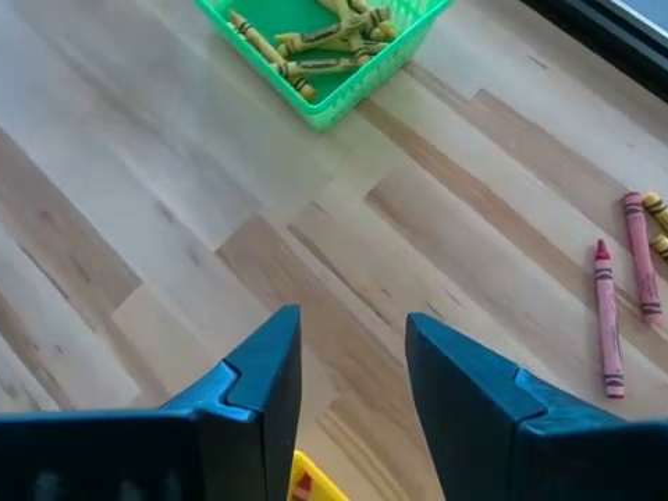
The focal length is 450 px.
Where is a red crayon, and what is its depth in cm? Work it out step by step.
Location: (613, 368)
Endpoints: (599, 239), (615, 397)
Span in pixels = √((615 − 599)² + (397 − 239)²) = 159 px
Real span ≈ 9.1 cm
Depth = focal length × real span ÷ span in pixels = 450 × 9.1 ÷ 159 = 25.8 cm
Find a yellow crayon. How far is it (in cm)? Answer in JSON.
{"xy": [656, 208], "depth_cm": 27.2}
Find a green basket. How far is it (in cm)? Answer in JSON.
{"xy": [356, 84], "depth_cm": 26.7}
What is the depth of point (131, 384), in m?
0.27
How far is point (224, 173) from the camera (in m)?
0.30
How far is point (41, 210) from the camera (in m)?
0.30
